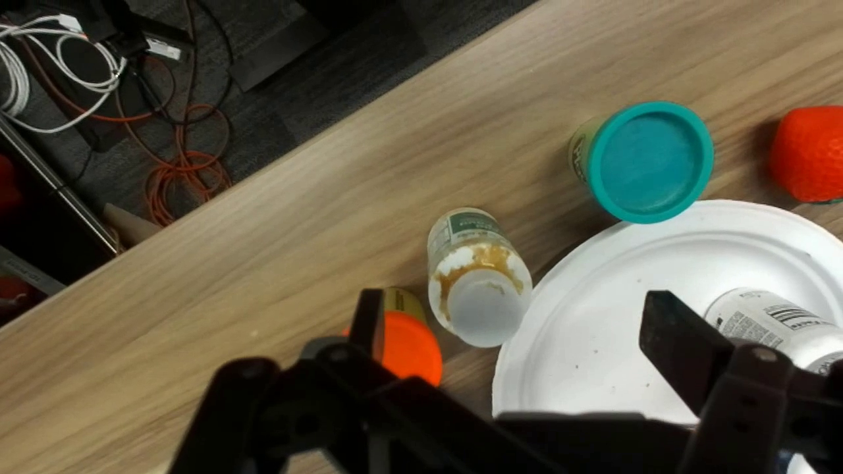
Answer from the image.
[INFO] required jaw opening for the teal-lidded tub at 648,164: 5.2cm
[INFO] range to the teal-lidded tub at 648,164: 20.6cm
